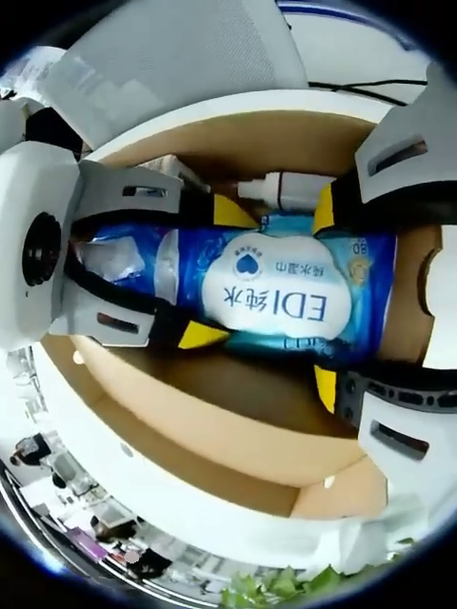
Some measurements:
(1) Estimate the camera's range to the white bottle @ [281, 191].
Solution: Around 12.7 centimeters
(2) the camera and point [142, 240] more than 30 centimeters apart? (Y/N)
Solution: N
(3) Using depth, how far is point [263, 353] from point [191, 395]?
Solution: Around 6.1 centimeters
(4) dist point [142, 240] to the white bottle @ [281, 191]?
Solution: Around 11.0 centimeters
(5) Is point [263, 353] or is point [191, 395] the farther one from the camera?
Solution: Point [263, 353]
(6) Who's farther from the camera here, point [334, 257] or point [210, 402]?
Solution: Point [334, 257]
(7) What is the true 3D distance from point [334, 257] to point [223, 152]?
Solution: Around 10.9 centimeters
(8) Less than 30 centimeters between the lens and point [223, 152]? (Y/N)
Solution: Y
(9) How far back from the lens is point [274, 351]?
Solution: Around 13.2 centimeters
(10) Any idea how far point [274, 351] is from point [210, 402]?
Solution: Around 5.9 centimeters
